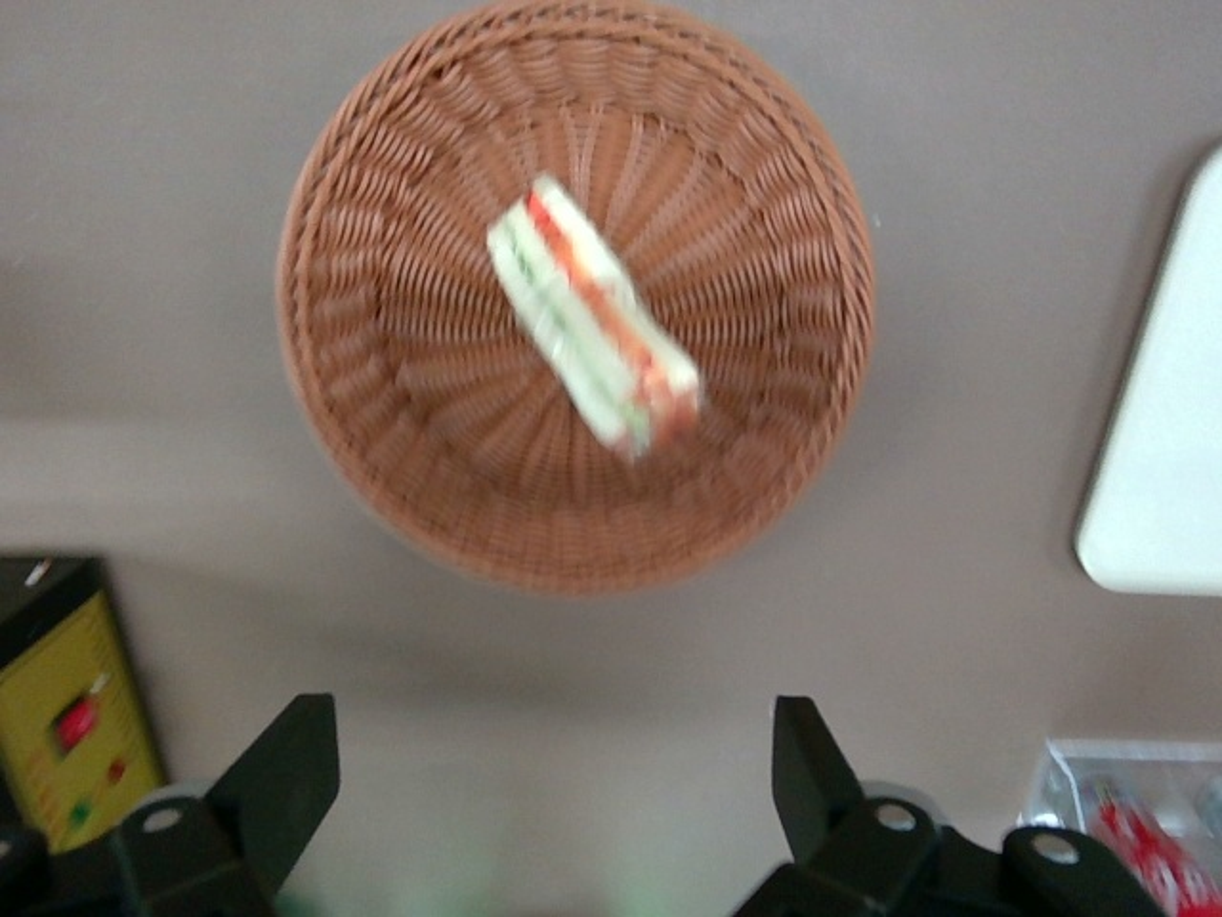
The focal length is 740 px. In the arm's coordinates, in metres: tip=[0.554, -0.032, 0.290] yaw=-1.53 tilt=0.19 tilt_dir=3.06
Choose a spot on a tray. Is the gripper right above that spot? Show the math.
Tray: at (1167, 480)
Spot straight below the gripper: (603, 386)
Gap right in the image ≈ 0.341 m
Gap up in the image ≈ -0.058 m
Image right, in the arm's axes = (cos(yaw), sin(yaw)) = (cos(-1.53), sin(-1.53)) = (0.041, -0.999)
Image up, in the arm's axes = (-sin(yaw), cos(yaw)) = (0.999, 0.041)
Move = gap right × image right + gap up × image up = 0.341 × (0.041, -0.999) + (-0.058) × (0.999, 0.041) = (-0.044, -0.343) m
Goal = tip + move = (0.554, -0.032) + (-0.044, -0.343) = (0.510, -0.375) m
Length of the move = √((-0.044)² + (-0.343)²) = 0.346 m
Lined up (within 0.02 m)? 0.346 ≥ 0.02, so no
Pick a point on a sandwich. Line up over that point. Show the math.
Sandwich: at (592, 316)
Spot straight below the gripper: (603, 386)
Gap right in the image ≈ -0.001 m
Gap up in the image ≈ 0.056 m
Image right, in the arm's axes = (cos(yaw), sin(yaw)) = (cos(-1.53), sin(-1.53)) = (0.041, -0.999)
Image up, in the arm's axes = (-sin(yaw), cos(yaw)) = (0.999, 0.041)
Move = gap right × image right + gap up × image up = -0.001 × (0.041, -0.999) + 0.056 × (0.999, 0.041) = (0.056, 0.003) m
Goal = tip + move = (0.554, -0.032) + (0.056, 0.003) = (0.610, -0.029) m
Length of the move = √(0.056² + 0.003²) = 0.056 m
Lined up already (within 0.02 m)? 0.056 ≥ 0.02, so no
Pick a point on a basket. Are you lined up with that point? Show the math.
Basket: at (384, 459)
Spot straight below the gripper: (603, 386)
Gap right in the image ≈ -0.118 m
Gap up in the image ≈ -0.030 m
Image right, in the arm's axes = (cos(yaw), sin(yaw)) = (cos(-1.53), sin(-1.53)) = (0.041, -0.999)
Image up, in the arm's axes = (-sin(yaw), cos(yaw)) = (0.999, 0.041)
Move = gap right × image right + gap up × image up = -0.118 × (0.041, -0.999) + (-0.030) × (0.999, 0.041) = (-0.035, 0.117) m
Goal = tip + move = (0.554, -0.032) + (-0.035, 0.117) = (0.519, 0.085) m
Length of the move = √((-0.035)² + 0.117²) = 0.122 m
Lined up (within 0.02 m)? 0.122 ≥ 0.02, so no
